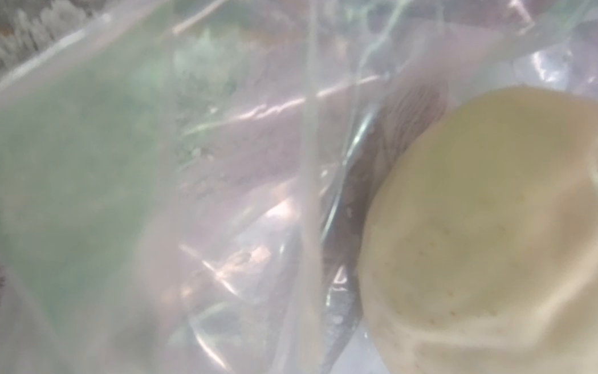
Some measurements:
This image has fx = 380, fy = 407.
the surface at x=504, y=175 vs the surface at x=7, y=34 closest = The surface at x=7, y=34
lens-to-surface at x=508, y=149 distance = 10.0 cm
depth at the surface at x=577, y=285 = 9.2 cm
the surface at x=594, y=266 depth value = 9.3 cm
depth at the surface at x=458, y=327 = 9.8 cm
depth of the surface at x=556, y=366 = 9.7 cm
